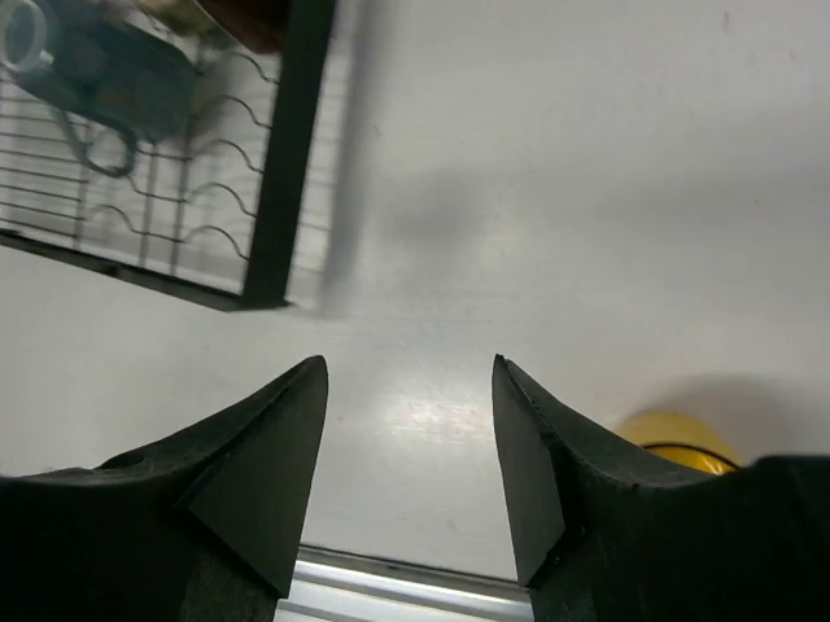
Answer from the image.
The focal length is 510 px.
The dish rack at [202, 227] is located 36 cm from the end effector's fingertips.
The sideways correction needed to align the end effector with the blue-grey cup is 23 cm to the left.
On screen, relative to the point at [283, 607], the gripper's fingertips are higher.
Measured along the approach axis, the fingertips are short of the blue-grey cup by 26 cm.
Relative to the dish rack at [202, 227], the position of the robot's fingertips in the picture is lower.
